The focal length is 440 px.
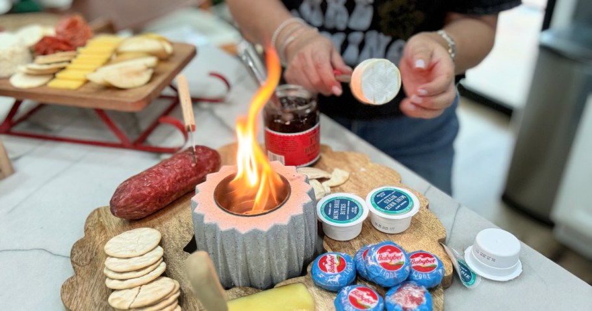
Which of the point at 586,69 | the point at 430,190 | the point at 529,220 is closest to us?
the point at 430,190

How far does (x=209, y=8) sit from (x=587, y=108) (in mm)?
1978

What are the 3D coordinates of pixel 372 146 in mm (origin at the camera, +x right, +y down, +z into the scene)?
(168, -19, 971)

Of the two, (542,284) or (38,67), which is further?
(38,67)

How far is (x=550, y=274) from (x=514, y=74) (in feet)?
7.33

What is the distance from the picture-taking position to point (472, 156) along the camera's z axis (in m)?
2.19

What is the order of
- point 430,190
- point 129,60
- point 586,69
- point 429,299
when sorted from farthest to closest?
point 586,69 > point 129,60 > point 430,190 > point 429,299

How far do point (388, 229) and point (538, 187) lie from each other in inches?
46.1

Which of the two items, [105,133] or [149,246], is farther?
[105,133]

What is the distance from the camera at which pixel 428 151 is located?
3.58 feet

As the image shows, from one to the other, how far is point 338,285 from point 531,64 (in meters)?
1.34

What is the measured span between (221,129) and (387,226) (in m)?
0.53

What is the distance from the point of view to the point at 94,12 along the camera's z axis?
6.51ft

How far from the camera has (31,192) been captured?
885mm

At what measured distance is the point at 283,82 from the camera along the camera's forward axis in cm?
112

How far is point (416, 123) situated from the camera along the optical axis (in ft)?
3.49

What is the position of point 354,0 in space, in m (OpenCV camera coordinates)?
(0.13, -0.34, 0.96)

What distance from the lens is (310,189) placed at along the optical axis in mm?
641

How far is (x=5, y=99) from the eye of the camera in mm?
1240

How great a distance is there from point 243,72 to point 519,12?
1.84m

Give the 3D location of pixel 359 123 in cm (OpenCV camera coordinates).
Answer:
(16, -8, 107)

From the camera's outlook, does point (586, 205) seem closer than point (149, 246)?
No

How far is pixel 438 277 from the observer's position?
0.59 meters
